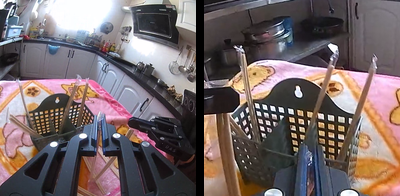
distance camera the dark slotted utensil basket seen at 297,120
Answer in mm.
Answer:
Somewhere near 317mm.
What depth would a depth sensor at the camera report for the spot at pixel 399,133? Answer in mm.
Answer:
Its depth is about 400mm.
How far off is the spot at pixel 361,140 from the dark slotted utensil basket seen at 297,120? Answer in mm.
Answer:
Approximately 152mm.
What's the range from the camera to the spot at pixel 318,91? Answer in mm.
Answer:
281mm.
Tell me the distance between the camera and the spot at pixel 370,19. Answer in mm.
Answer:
Approximately 1471mm.
